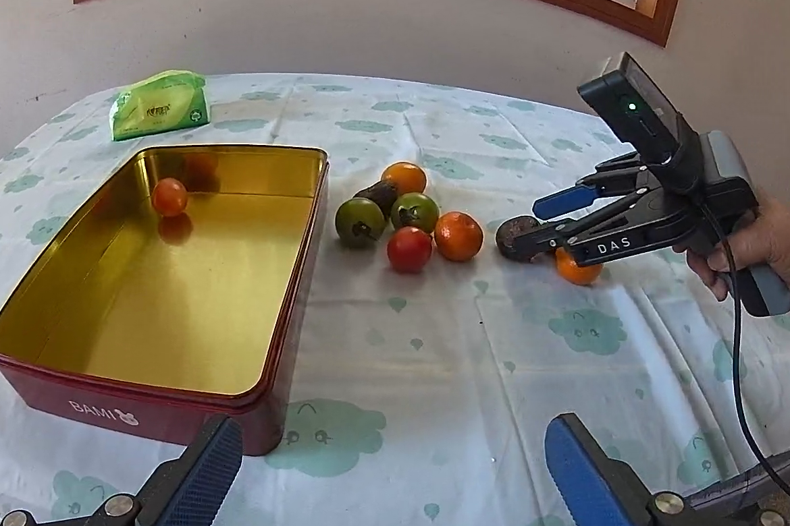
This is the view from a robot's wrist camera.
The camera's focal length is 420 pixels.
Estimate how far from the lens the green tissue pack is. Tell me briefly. 16.7 in.
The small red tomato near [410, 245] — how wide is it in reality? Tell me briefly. About 1.2 in, judging by the image.
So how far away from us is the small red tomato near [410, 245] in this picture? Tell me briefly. Approximately 11.1 in.
